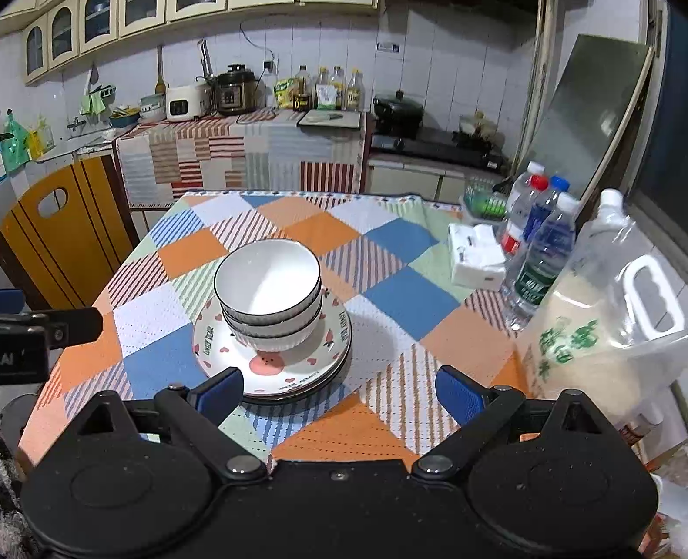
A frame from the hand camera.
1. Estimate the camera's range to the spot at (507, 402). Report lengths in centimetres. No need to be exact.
Close to 8 centimetres.
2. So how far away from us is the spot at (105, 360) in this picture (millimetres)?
387 millimetres or so.
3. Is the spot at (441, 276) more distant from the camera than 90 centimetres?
no
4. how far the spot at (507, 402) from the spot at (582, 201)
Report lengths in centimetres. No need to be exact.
roughly 97 centimetres
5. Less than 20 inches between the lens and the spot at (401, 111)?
no
